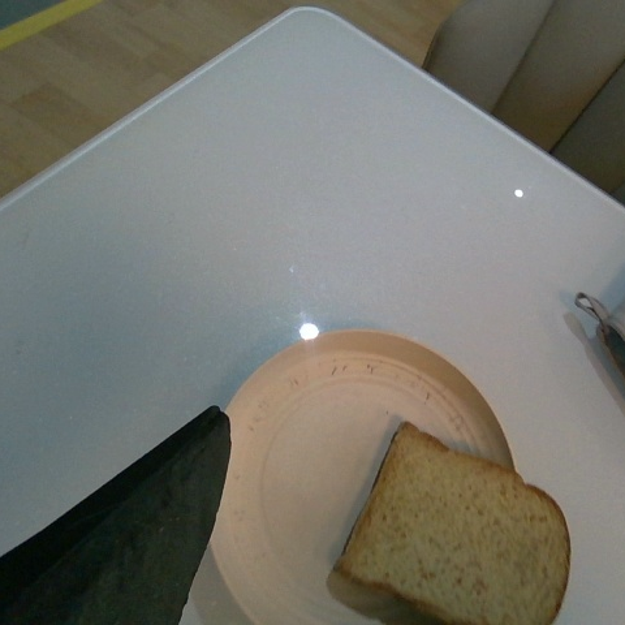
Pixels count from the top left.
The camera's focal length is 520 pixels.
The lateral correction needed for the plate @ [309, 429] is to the left.
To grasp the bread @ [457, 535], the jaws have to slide right.
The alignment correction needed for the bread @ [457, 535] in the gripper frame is 3 cm to the right and 22 cm down.
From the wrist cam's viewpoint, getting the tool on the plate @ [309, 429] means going down.
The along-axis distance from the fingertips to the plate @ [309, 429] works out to 21 cm.
